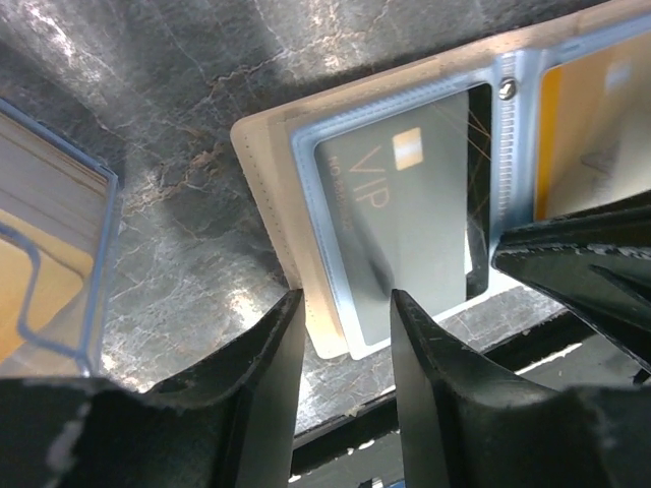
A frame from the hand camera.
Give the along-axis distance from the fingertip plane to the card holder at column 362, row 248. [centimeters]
0.6 cm
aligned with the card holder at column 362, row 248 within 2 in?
yes
